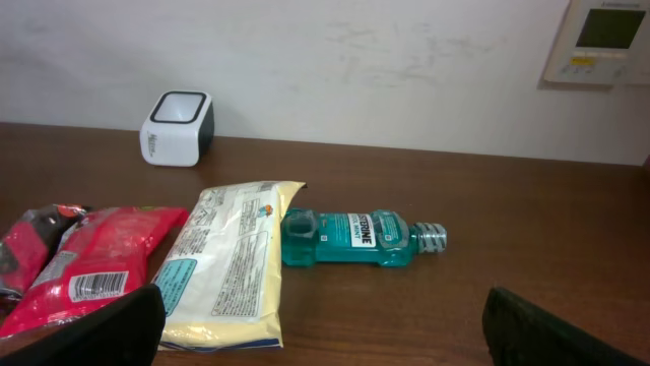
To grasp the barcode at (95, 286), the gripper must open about 2 cm.
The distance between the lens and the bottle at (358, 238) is 33 cm.
